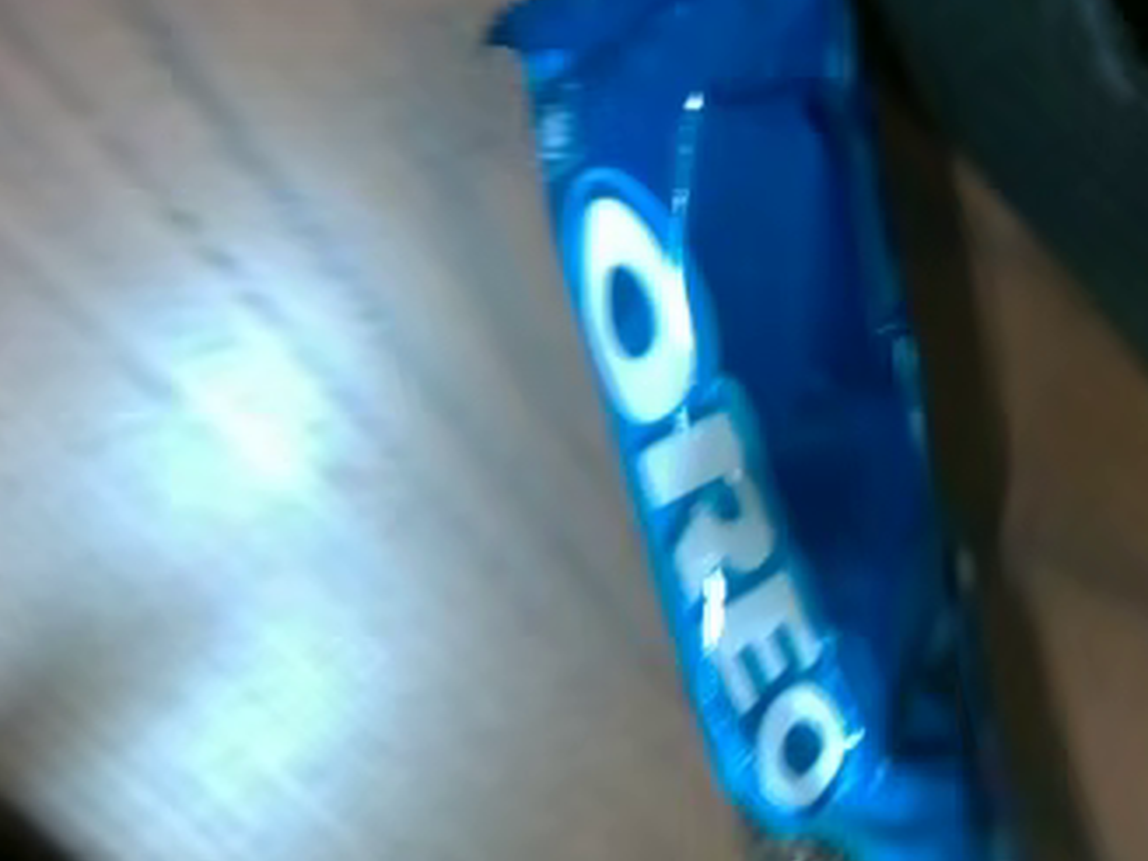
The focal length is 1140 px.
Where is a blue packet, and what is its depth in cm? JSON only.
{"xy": [694, 75], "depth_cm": 13.7}
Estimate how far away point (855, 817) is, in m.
0.159
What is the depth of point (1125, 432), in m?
0.180
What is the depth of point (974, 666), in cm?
17.3
